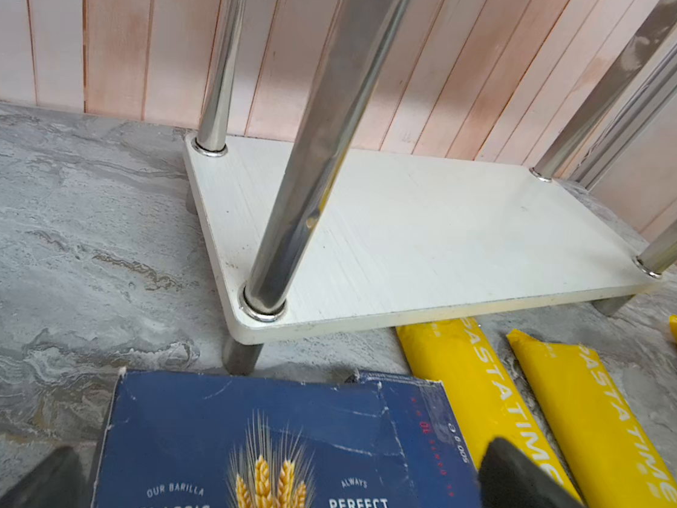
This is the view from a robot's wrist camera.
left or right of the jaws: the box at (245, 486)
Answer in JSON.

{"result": "left"}

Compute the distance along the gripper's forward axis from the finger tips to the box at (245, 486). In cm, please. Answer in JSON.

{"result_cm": 4.1}

